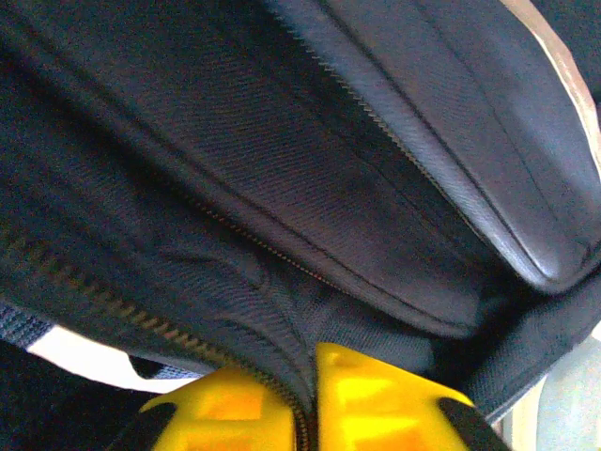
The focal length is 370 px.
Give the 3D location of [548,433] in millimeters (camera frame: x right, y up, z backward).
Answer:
(172, -145, -254)

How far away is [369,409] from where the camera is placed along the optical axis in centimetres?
6.2

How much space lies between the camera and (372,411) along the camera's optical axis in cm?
6.1

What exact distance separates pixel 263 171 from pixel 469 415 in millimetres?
62

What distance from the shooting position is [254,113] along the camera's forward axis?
83mm

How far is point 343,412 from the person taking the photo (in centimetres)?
6.0

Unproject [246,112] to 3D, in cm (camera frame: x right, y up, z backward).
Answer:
(-1.2, 2.5, -8.2)

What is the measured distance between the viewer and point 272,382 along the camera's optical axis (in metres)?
0.07

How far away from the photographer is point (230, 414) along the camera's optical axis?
0.06 meters

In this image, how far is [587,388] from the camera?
10.17 inches

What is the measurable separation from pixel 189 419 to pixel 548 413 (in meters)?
0.28

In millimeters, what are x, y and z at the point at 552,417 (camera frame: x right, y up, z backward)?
(172, -132, -250)

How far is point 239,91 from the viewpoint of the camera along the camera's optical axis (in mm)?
81

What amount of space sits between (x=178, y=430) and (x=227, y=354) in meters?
0.02

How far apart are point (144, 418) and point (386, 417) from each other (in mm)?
39

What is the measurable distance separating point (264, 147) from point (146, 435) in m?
0.06

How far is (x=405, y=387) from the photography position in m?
0.07
